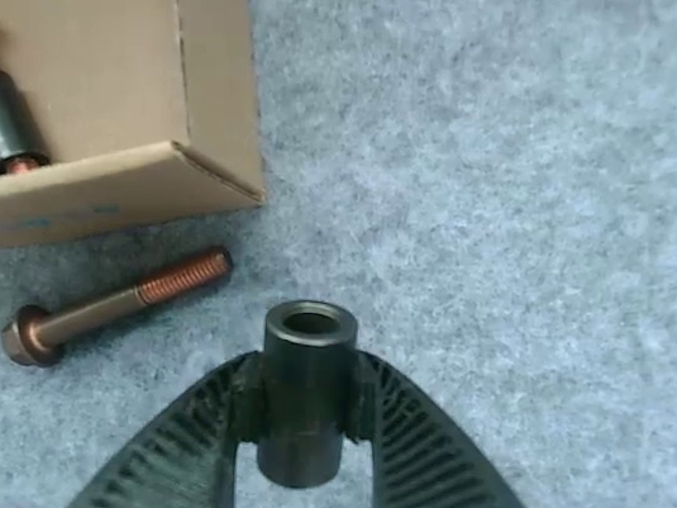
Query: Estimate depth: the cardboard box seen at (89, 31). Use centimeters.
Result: ~19.9 centimeters
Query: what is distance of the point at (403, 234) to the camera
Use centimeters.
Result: ~16.5 centimeters
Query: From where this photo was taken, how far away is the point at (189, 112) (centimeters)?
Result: ~13.1 centimeters
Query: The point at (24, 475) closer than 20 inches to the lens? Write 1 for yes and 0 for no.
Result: 1
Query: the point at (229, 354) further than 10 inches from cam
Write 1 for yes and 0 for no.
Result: 0
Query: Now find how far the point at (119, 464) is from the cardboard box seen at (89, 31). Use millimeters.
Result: ~163 millimeters
